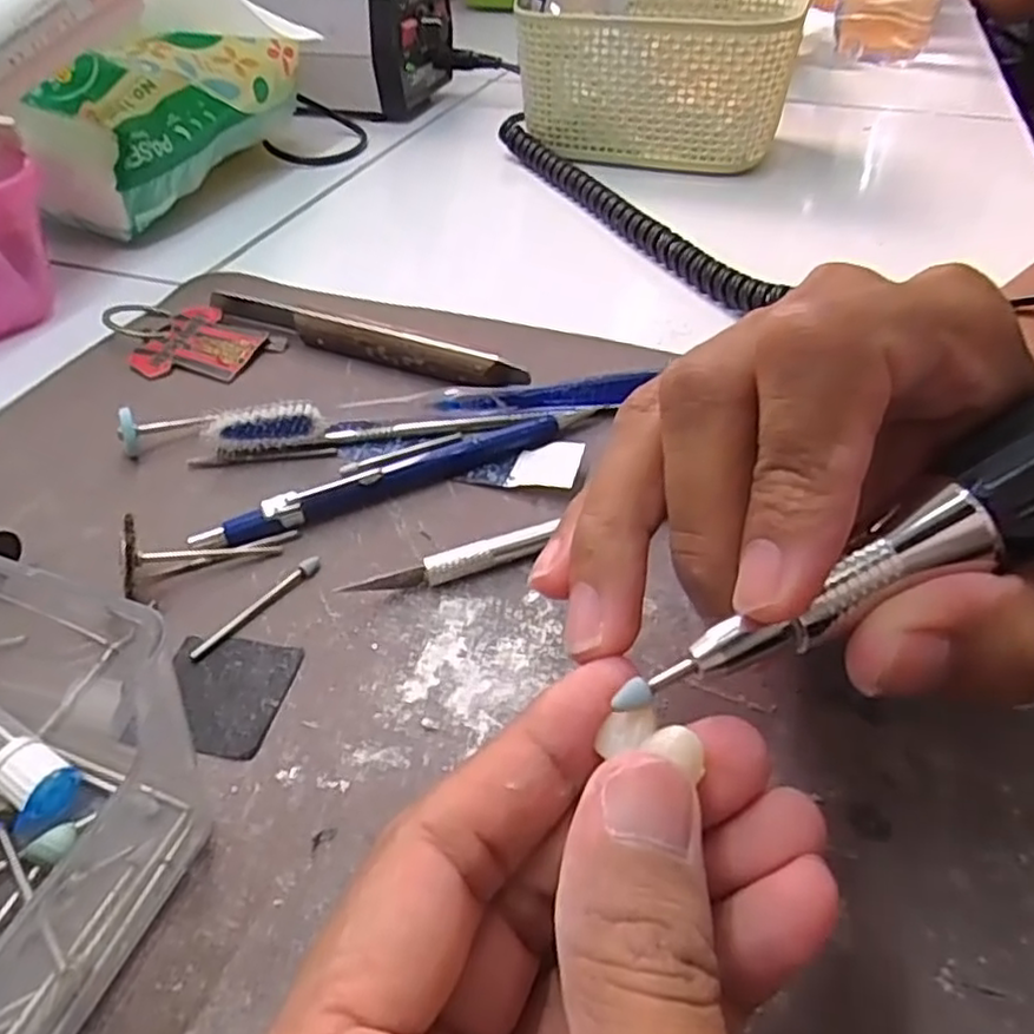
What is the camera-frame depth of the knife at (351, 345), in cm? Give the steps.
Edge pixels: (209, 301), (528, 383)
Physical size across the view ≈ 13.0 cm
Size in the image = √((528 − 209)² + (383 − 301)²) = 329 px
Focal length ≈ 780 px
Distance from the camera = focal length × physical size ÷ size in the image = 780 × 13.0 ÷ 329 = 30.8 cm
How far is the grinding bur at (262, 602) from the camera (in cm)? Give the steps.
Edge pixels: (189, 658), (320, 559)
Physical size across the view ≈ 4.5 cm
Size in the image = √((320 − 189)² + (658 − 559)²) = 164 px
Distance from the camera = focal length × physical size ÷ size in the image = 780 × 4.5 ÷ 164 = 21.4 cm
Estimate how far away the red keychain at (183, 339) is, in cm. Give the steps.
Edge pixels: (110, 330), (287, 340)
Physical size across the view ≈ 7.3 cm
Size in the image = √((287 − 110)² + (340 − 330)²) = 177 px
Distance from the camera = focal length × physical size ÷ size in the image = 780 × 7.3 ÷ 177 = 32.2 cm
